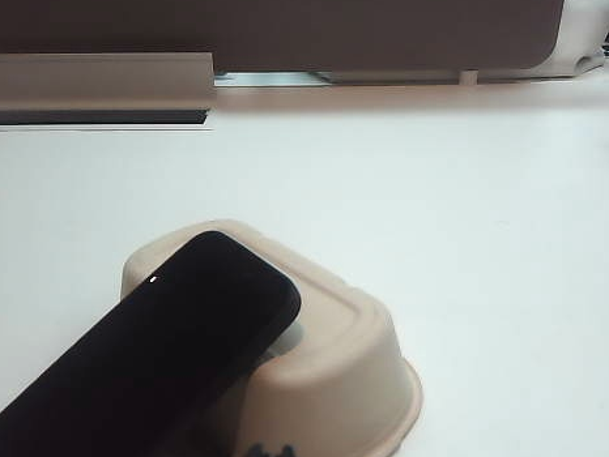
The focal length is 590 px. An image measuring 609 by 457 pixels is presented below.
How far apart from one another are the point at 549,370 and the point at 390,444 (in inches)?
4.15

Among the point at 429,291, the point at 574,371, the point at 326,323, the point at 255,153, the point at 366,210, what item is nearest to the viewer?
the point at 326,323

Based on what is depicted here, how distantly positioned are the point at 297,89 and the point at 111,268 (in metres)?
0.422

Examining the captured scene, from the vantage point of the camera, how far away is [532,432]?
0.921ft

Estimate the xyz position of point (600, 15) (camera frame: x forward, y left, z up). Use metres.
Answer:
(0.810, -0.407, 0.294)

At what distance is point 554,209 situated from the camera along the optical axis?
47.2 cm

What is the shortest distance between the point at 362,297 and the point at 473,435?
0.084m

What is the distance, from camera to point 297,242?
0.438 meters

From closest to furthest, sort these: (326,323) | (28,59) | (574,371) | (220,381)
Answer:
(220,381) → (326,323) → (574,371) → (28,59)

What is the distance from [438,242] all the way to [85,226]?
0.269m

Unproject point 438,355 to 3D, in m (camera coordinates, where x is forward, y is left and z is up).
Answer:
(0.329, -0.075, -0.072)

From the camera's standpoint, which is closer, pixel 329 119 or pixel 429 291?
pixel 429 291

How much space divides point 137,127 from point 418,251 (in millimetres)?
371

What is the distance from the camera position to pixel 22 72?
72.6 cm

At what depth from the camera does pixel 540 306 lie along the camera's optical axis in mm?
366

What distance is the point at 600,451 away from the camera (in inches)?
10.64

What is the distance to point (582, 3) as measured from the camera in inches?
31.37

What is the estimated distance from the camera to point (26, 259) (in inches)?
16.83

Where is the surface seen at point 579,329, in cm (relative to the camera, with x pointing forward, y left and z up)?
(34.5, -16.2, -6.0)

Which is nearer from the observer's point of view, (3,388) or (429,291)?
(3,388)

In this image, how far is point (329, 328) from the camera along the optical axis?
27.5cm

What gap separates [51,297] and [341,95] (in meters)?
0.458

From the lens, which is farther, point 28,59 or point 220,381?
point 28,59
